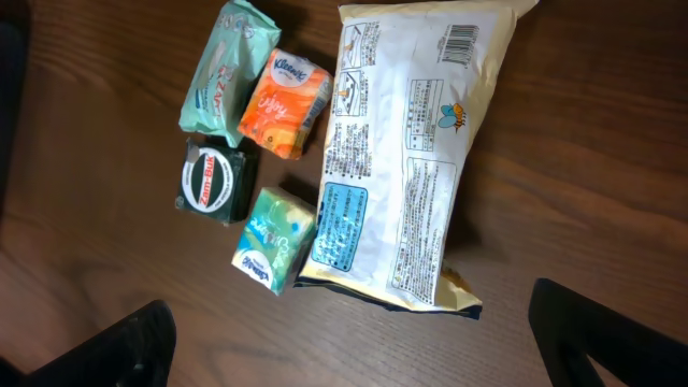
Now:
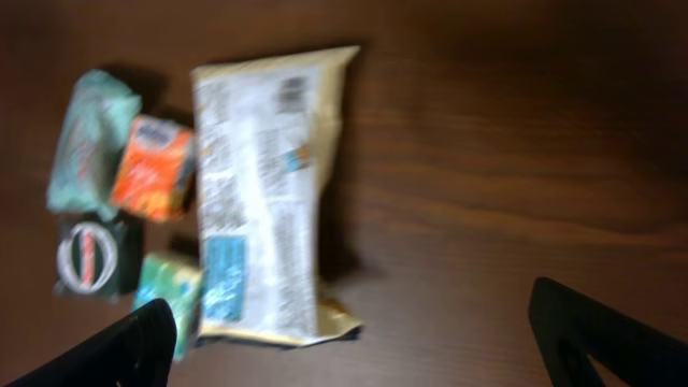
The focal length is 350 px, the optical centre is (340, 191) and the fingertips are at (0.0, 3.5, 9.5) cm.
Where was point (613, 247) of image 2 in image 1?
out of view
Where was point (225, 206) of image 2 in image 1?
[352, 154]
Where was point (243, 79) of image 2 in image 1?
[402, 20]
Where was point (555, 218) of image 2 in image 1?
out of view
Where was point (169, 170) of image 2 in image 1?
[299, 108]
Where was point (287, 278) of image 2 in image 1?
[411, 239]
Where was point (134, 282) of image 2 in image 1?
[245, 212]
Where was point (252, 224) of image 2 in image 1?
[378, 177]
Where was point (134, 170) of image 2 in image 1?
[265, 102]
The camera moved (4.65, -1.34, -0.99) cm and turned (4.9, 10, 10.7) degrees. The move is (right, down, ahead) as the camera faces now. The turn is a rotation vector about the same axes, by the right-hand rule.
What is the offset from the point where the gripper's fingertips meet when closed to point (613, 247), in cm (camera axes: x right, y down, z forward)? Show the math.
Match in image 1: out of view, so can't triangulate
Estimated depth: about 24.1 cm
Right of the camera: about 19.0 cm
Down from the camera: about 3.9 cm
Offset = (right, down, depth) - fingertips = (19.0, 3.9, 24.1) - (0.0, 3.5, 9.5) = (19.0, 0.4, 14.6) cm
Is that point where the fingertips would close? no
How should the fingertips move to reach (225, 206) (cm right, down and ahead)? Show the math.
Match in image 1: (352, 154)
Lens distortion: small
With the camera's turn undone = (352, 154) rotated by (-4.9, -10, -10.7) degrees = (287, 188)
Disparity in x = 287 - 225 = 62 px
Pixels from centre = 287 - 340 = -53 px
Depth = (focal length * move right - pixels from centre * move ahead) / disparity = (350 * 4.65 - (-53) * (-0.99)) / 62 = (1627.5 - 52.47) / 62 = 1575.03 / 62 = 25.4 cm
Right of the camera = (x - centre x) * depth / focal length = (225 - 340) * 25.4 / 350 = -8.3 cm
Down from the camera = (y - centre y) * depth / focal length = (206 - 191) * 25.4 / 350 = 1.1 cm
Offset = (right, down, depth) - fingertips = (-8.3, 1.1, 25.4) - (0.0, 3.5, 9.5) = (-8.3, -2.4, 15.9) cm
Is that point where the fingertips would close? no
